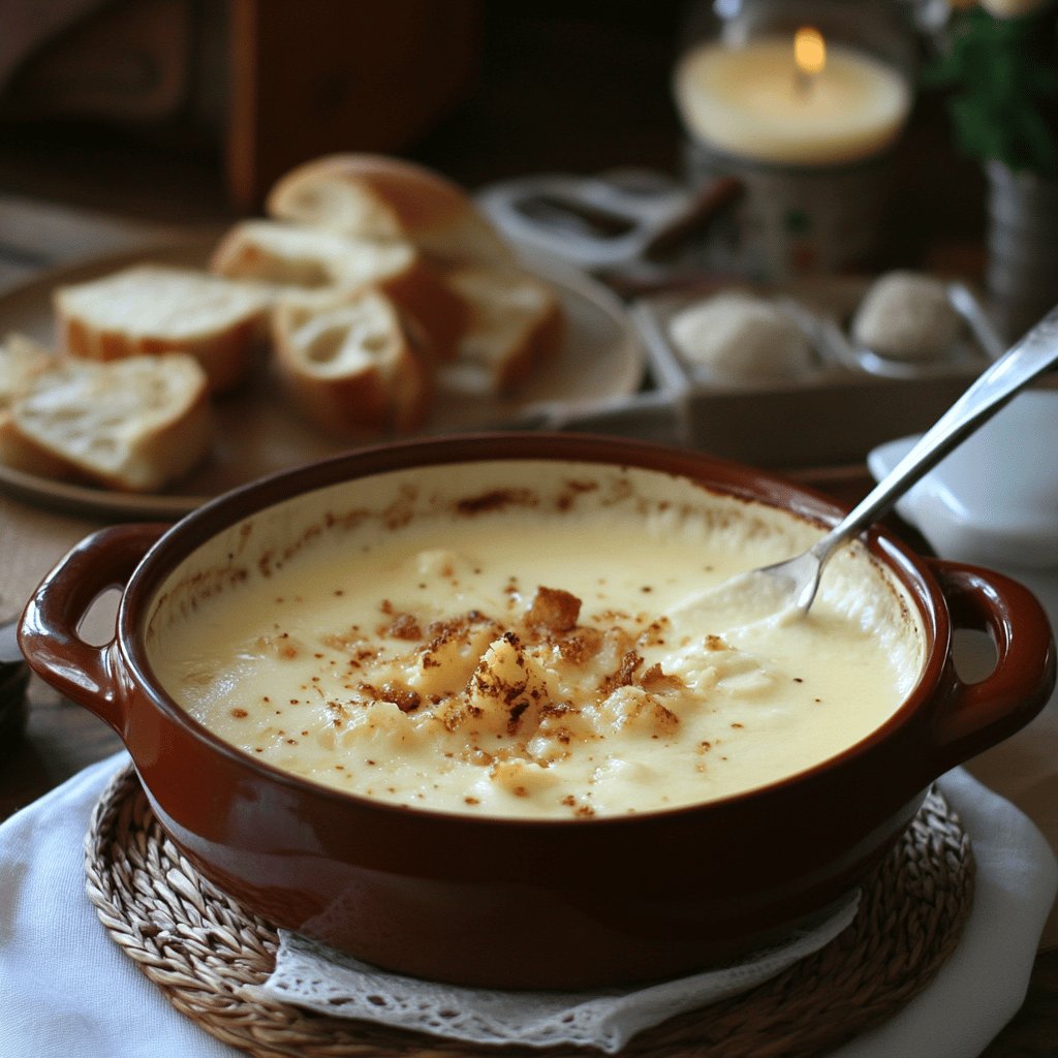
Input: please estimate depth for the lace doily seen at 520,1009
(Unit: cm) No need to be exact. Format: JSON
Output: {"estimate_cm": 46}
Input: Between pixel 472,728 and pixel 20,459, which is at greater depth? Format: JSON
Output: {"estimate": "pixel 20,459"}
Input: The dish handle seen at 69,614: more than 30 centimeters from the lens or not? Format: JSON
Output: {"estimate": true}
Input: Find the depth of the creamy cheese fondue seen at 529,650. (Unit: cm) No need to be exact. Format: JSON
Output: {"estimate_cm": 54}
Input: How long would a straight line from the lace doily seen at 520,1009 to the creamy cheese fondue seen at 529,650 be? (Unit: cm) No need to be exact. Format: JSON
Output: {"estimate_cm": 11}
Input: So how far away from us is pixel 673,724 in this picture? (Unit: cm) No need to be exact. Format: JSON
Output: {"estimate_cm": 51}
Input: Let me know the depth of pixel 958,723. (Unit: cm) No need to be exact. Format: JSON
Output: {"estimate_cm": 48}
